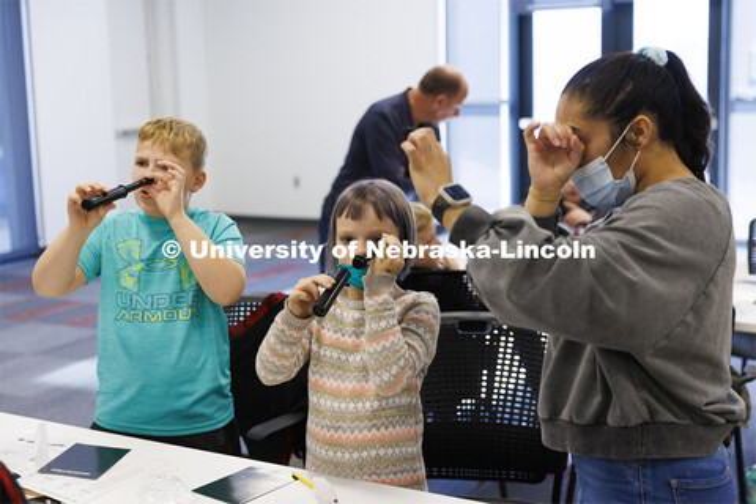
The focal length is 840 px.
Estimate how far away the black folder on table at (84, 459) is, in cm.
153.4
